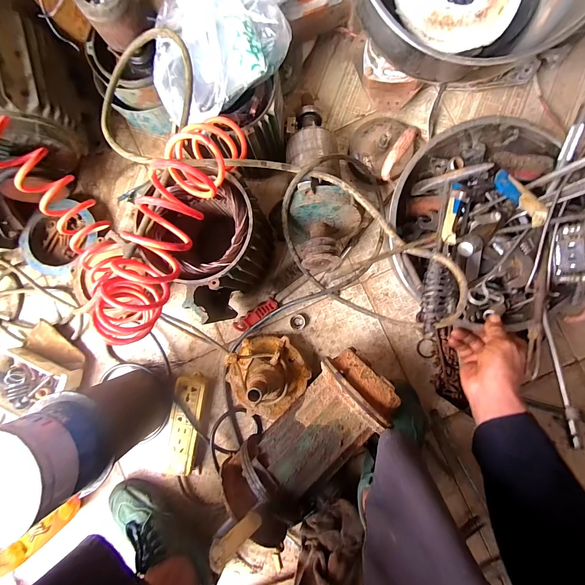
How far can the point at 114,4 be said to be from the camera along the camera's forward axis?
0.421 meters

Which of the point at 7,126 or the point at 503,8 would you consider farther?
the point at 7,126

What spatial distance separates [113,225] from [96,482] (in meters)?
0.487

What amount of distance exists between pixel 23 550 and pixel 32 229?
574 mm

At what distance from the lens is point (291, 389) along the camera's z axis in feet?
1.820

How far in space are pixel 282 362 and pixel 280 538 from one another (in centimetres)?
27.2

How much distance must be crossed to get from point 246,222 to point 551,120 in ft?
2.075

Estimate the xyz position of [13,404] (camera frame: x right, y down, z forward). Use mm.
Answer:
(-552, 221, 576)

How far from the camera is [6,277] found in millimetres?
618

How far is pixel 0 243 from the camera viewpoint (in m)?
0.606

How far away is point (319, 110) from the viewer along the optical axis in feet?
1.988

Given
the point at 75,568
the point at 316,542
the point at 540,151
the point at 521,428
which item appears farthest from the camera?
the point at 316,542

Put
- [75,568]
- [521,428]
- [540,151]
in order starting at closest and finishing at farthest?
[521,428] → [75,568] → [540,151]

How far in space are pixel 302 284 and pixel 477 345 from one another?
1.024 feet

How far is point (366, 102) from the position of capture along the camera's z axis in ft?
1.953

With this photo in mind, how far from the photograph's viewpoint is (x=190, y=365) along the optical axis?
60.4 cm

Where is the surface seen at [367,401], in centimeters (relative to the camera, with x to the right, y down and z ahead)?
(11.2, 16.4, 43.6)

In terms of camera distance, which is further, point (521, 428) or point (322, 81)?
point (322, 81)

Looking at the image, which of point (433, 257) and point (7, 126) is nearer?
point (433, 257)

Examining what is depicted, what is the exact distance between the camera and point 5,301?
2.052 ft

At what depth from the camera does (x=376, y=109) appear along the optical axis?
0.584 meters

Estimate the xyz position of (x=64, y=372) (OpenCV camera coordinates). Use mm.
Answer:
(-449, 157, 573)

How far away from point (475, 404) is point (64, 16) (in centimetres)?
92.7
